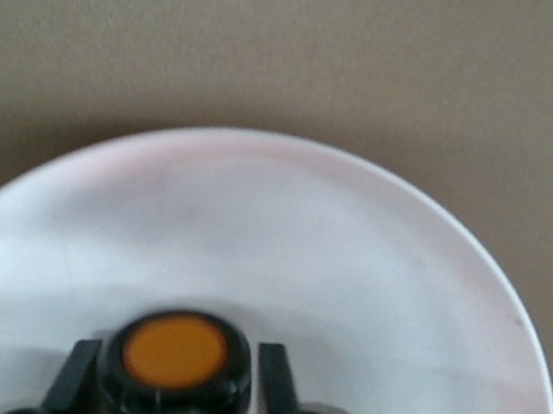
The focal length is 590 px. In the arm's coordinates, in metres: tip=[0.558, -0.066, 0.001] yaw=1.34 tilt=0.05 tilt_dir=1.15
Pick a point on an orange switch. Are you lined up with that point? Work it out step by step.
Orange switch: pixel (174, 353)
Spot straight below the gripper: (183, 378)
Error right in the image: about -0.002 m
Error up in the image: about 0.017 m
Image right, in the arm's axes = (cos(yaw), sin(yaw)) = (cos(1.34), sin(1.34)) = (0.229, 0.973)
Image up, in the arm's axes = (-sin(yaw), cos(yaw)) = (-0.973, 0.229)
Move = error right * image right + error up * image up = -0.002 * (0.229, 0.973) + 0.017 * (-0.973, 0.229) = (-0.017, 0.002) m
New position = tip + move = (0.558, -0.066) + (-0.017, 0.002) = (0.541, -0.064) m
Distance to move = sqrt((-0.017)^2 + 0.002^2) = 0.017 m
Lined up (within 0.02 m)? 0.017 < 0.02, so yes
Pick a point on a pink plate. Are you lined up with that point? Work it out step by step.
Pink plate: pixel (341, 237)
Spot straight below the gripper: (183, 378)
Error right in the image: about 0.043 m
Error up in the image: about 0.040 m
Image right, in the arm's axes = (cos(yaw), sin(yaw)) = (cos(1.34), sin(1.34)) = (0.229, 0.973)
Image up, in the arm's axes = (-sin(yaw), cos(yaw)) = (-0.973, 0.229)
Move = error right * image right + error up * image up = 0.043 * (0.229, 0.973) + 0.040 * (-0.973, 0.229) = (-0.029, 0.051) m
New position = tip + move = (0.558, -0.066) + (-0.029, 0.051) = (0.529, -0.015) m
Distance to move = sqrt((-0.029)^2 + 0.051^2) = 0.059 m
Lined up (within 0.02 m)? 0.059 >= 0.02, so no
